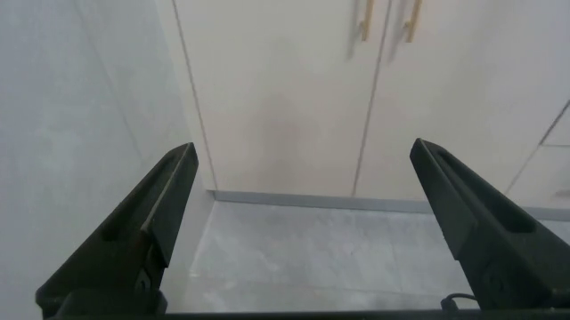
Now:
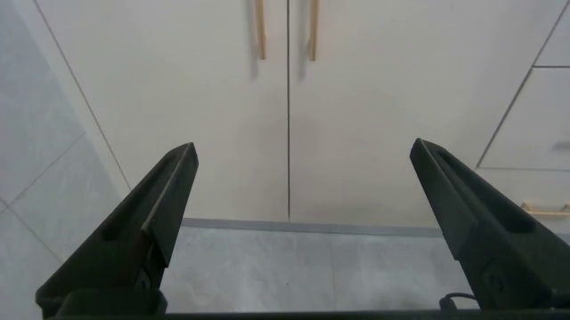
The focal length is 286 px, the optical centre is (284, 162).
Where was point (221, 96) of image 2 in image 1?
[318, 75]
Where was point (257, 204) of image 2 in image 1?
[328, 179]
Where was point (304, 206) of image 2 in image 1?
[370, 182]
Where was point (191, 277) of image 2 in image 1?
[262, 247]
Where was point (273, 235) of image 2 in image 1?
[333, 212]
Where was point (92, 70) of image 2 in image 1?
[208, 49]
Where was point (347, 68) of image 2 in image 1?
[434, 51]
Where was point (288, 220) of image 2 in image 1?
[352, 195]
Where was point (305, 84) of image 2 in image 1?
[395, 65]
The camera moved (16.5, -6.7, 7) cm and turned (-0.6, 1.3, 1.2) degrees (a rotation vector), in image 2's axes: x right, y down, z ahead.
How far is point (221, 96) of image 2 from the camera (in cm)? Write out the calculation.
In image 1: (318, 75)
Lens distortion: small
With the camera's turn undone = (318, 75) rotated by (0.6, -1.3, -1.2) degrees = (310, 71)
Parallax in x = 310 - 221 = 89 px
Pixels from centre = 310 - 284 = 26 px
Depth = (focal length · move right - pixels from centre · move ahead) / parallax = (286 · 16.5 - 26 · 7) / 89 = (4719 - 182) / 89 = 4537 / 89 = 51.0 cm
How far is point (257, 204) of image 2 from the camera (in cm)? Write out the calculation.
In image 1: (328, 179)
Lens distortion: small
With the camera's turn undone = (328, 179) rotated by (0.6, -1.3, -1.2) degrees = (322, 175)
Parallax in x = 322 - 257 = 65 px
Pixels from centre = 322 - 284 = 38 px
Depth = (focal length · move right - pixels from centre · move ahead) / parallax = (286 · 16.5 - 38 · 7) / 65 = (4719 - 266) / 65 = 4453 / 65 = 68.5 cm
